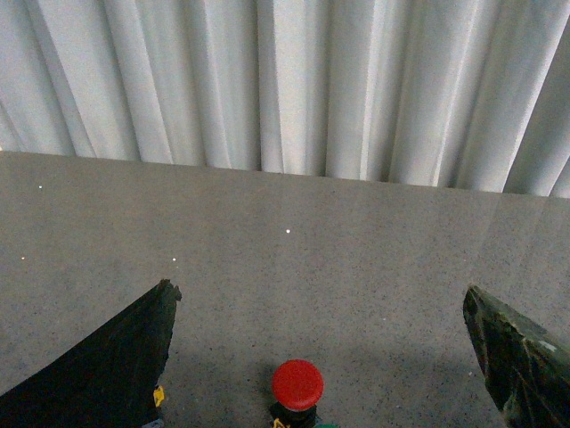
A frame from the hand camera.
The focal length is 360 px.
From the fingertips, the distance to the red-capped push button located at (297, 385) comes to 0.183 metres.
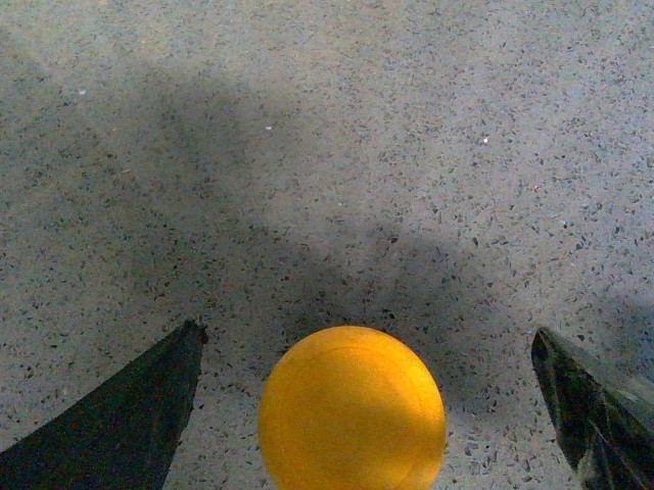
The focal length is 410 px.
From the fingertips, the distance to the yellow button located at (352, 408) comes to 0.027 metres.
